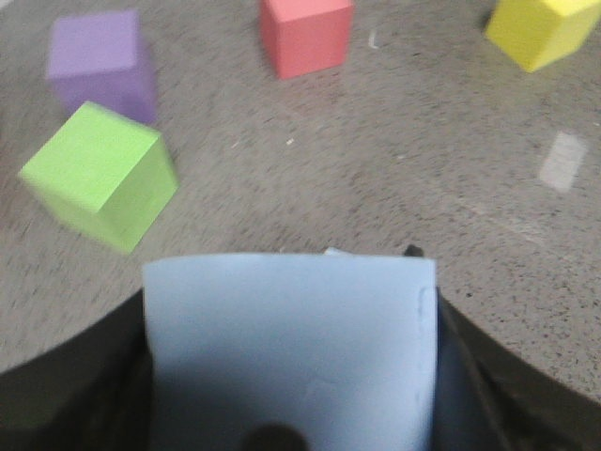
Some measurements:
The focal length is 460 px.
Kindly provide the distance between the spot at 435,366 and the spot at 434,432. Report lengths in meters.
approx 0.013 m

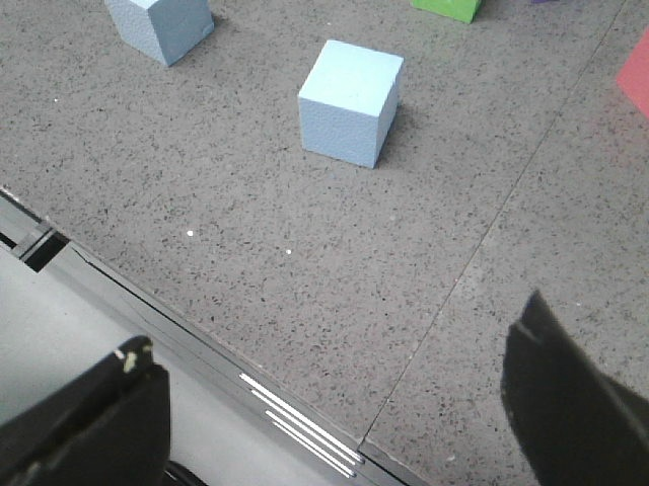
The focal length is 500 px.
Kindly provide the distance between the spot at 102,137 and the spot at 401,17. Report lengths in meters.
approx 0.287 m

